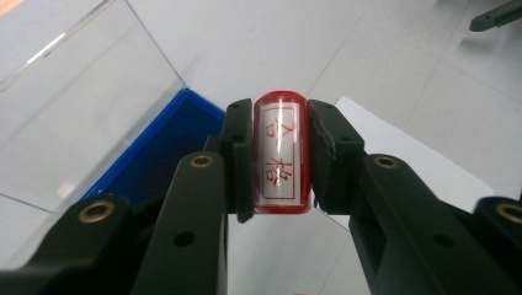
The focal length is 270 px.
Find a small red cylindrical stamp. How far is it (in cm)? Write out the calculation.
Position in the image: (281, 132)
Edge pixels: (281, 91), (281, 213)
Size in pixels = 213 - 91 = 122 px
Actual size ≈ 4.7 cm
Depth = focal length × actual size / size in pixels = 270 × 4.7 / 122 = 10.4 cm
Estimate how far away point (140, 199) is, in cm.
19.6
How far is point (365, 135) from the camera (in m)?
0.234
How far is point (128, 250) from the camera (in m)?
0.062
